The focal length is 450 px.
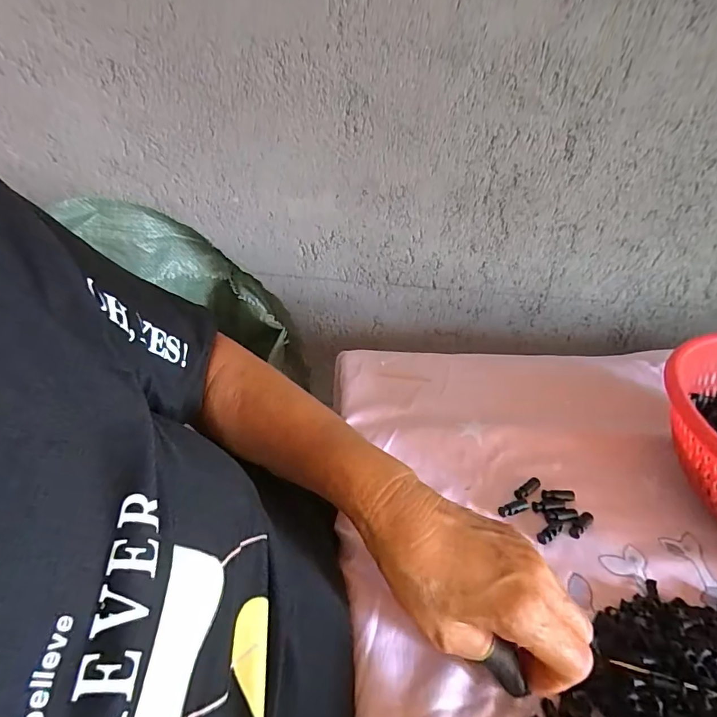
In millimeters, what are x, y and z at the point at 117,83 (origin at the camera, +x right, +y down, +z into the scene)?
(-322, -367, 570)

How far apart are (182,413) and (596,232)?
67.2 cm

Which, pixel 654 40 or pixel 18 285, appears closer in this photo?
pixel 18 285

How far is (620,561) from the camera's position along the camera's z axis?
342mm

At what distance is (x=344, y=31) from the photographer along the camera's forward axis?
1.776ft

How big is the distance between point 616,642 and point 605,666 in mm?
19

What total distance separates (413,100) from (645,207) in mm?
386

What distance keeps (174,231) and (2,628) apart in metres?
0.507

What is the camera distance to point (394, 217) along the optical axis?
0.685 m

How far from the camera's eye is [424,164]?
0.636 metres

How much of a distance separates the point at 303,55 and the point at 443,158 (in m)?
0.232

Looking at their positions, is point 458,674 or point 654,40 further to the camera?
point 654,40

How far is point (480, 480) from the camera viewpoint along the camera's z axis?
1.278 feet

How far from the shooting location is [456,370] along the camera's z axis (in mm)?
501

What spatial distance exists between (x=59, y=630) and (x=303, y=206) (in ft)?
2.027

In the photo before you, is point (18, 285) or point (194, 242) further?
point (194, 242)

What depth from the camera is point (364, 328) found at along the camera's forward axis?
814 millimetres

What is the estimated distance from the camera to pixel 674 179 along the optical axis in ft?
2.152

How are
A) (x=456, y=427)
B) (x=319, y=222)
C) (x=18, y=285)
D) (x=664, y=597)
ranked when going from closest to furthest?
(x=18, y=285), (x=664, y=597), (x=456, y=427), (x=319, y=222)

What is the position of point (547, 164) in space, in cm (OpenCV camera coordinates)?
(26.8, -27.8, 64.1)

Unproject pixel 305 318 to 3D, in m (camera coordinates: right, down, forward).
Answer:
(-0.098, -0.074, 0.802)

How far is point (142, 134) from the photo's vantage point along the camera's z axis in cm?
60.8

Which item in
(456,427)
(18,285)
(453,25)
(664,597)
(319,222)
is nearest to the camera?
(18,285)
